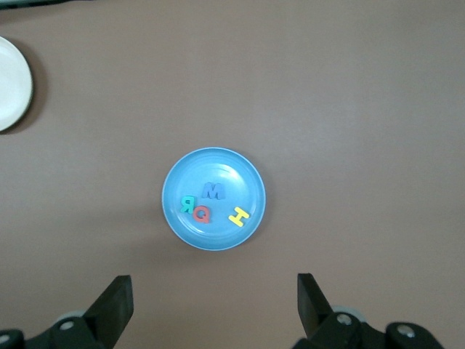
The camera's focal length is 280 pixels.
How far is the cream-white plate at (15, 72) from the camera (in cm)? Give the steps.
Physical span ≈ 14.4 cm
Opposite edges: (16, 47), (16, 121)
Span in pixels = 121 − 47 = 74 px
Distance = focal length × physical span / span in pixels = 280 × 14.4 / 74 = 54.5 cm
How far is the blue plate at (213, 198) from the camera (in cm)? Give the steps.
Physical span ≈ 19.7 cm
Opposite edges: (213, 147), (213, 250)
Span in pixels = 250 − 147 = 103 px
Distance = focal length × physical span / span in pixels = 280 × 19.7 / 103 = 53.6 cm
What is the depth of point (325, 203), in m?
0.549
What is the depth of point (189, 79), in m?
0.554
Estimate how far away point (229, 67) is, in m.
0.550
